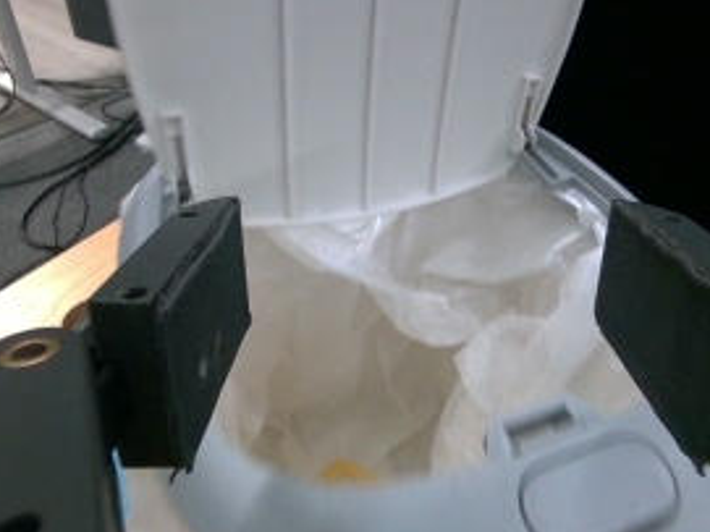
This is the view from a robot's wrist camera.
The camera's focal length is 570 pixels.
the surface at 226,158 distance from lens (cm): 20.4
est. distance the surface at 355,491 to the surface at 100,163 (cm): 172.5
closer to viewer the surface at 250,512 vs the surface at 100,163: surface at 250,512
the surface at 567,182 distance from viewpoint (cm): 23.3
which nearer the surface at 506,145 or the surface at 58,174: surface at 506,145
